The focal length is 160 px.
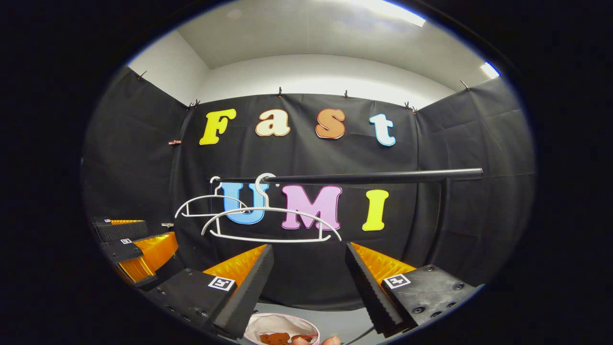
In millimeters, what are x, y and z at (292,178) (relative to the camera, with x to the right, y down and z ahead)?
(-30, 4, 301)

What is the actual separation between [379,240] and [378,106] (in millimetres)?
1162

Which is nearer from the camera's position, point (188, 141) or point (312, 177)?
point (312, 177)

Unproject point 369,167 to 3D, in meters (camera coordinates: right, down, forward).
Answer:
(0.401, -0.062, 0.938)

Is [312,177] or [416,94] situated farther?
[416,94]

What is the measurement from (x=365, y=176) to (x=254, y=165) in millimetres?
817

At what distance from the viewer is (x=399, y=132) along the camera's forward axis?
101.5 centimetres

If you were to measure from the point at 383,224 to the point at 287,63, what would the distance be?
1.956 meters

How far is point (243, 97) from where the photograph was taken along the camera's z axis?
0.992 metres

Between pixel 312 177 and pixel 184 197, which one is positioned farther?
pixel 184 197

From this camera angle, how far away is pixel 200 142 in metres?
0.908

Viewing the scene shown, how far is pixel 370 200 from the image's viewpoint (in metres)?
0.876

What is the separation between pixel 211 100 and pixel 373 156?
1.487 metres

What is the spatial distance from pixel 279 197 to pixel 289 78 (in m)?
1.258

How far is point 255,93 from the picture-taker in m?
1.123

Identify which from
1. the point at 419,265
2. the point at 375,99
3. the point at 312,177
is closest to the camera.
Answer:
the point at 312,177

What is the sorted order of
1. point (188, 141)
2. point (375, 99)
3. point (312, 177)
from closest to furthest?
point (312, 177) → point (188, 141) → point (375, 99)

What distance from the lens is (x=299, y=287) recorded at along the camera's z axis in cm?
79.5

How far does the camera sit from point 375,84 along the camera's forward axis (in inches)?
49.31

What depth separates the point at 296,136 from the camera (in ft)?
3.139

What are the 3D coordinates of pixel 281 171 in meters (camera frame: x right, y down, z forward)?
(-0.161, -0.032, 0.918)

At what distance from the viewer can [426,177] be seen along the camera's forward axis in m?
0.153

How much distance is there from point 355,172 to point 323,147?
0.882ft
